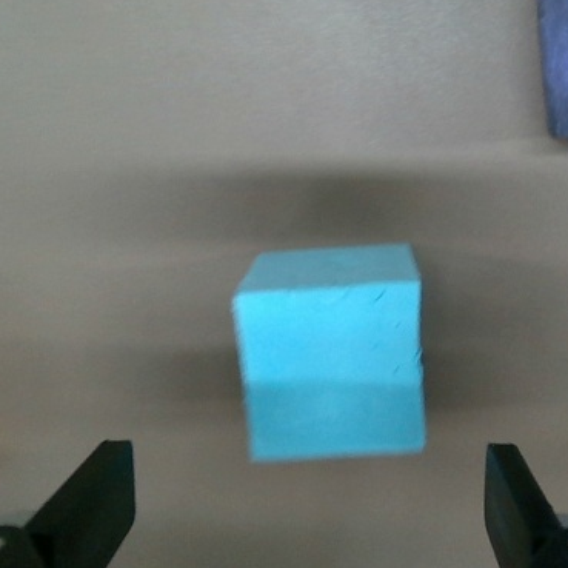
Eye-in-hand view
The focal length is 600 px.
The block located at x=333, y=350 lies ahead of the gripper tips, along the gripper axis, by 1.3 in.
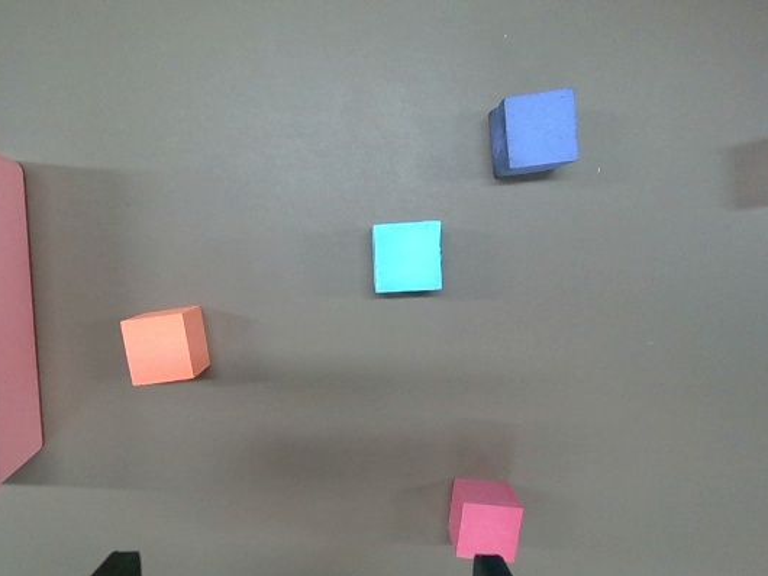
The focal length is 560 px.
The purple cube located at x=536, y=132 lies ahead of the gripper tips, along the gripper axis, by 12.9 in.
